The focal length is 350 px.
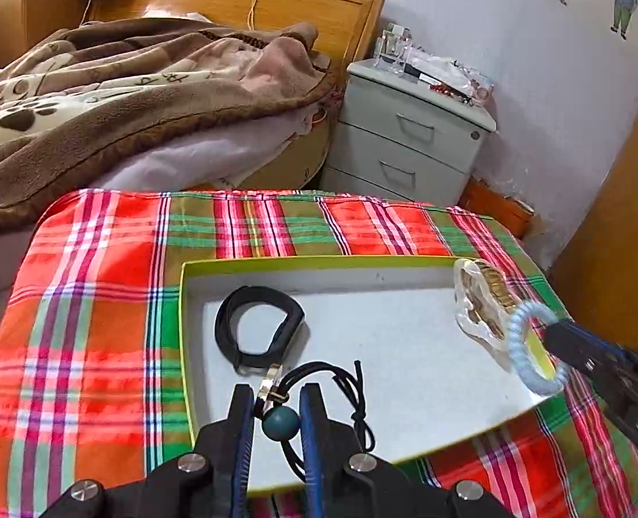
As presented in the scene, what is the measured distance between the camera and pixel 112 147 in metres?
0.395

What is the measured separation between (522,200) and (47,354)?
58.53 inches

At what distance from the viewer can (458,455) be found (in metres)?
0.199

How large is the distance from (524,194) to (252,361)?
138.2 cm

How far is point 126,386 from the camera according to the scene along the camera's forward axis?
17.6 centimetres

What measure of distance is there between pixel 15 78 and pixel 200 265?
0.962m

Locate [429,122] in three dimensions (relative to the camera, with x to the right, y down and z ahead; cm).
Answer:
(28.8, -35.2, 82.8)

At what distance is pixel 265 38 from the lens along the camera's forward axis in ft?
2.927

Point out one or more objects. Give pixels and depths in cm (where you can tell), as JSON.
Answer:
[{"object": "light blue spiral bracelet", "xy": [530, 351]}, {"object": "grey nightstand", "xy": [412, 139], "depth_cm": 86.8}, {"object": "teal bead", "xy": [280, 421], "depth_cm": 11.2}, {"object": "black band", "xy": [260, 328]}, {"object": "black cord necklace", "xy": [355, 397]}]

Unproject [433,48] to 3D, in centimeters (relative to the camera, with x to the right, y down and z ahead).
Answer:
(44.2, -78.9, 109.5)

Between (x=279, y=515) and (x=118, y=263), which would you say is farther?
(x=118, y=263)

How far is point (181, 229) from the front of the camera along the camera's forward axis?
28.5 cm

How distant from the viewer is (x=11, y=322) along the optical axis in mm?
177

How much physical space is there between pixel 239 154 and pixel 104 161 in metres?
0.236

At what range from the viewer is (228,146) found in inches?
21.44

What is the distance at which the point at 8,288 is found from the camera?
295 millimetres

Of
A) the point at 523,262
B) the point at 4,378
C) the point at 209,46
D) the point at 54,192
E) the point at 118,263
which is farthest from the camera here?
the point at 209,46

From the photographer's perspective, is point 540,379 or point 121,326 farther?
point 121,326
